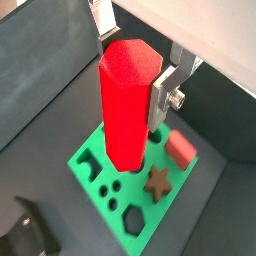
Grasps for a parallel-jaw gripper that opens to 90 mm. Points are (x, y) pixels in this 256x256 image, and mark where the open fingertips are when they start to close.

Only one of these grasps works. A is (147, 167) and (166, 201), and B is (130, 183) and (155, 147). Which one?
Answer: A

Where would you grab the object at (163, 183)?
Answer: [[144, 170], [172, 198]]

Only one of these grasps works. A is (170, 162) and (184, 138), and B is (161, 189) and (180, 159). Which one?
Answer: A

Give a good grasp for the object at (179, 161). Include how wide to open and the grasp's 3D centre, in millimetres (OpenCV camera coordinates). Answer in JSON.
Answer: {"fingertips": [[169, 166], [186, 136]], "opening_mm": 74, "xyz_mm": [125, 41, 366]}

